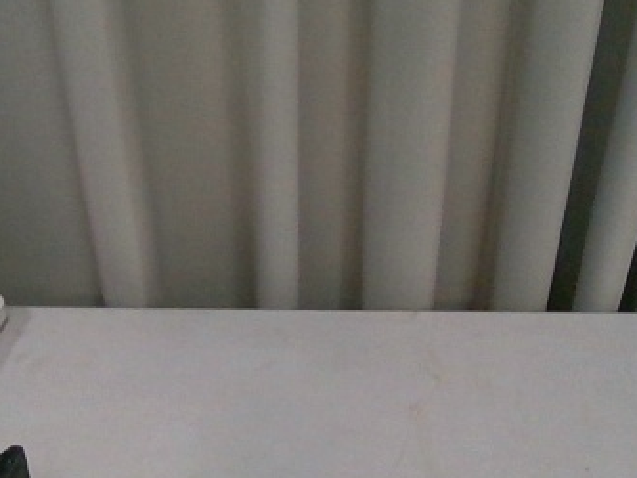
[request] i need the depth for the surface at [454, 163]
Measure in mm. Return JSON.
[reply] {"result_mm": 605}
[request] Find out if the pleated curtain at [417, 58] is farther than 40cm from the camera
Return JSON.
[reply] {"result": true}
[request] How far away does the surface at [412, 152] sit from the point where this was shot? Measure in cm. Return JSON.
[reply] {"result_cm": 58}
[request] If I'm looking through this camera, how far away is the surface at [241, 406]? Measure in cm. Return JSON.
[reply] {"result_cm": 50}
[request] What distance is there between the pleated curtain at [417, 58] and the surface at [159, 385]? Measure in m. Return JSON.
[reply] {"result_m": 0.29}
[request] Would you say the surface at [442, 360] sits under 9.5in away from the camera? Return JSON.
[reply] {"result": false}
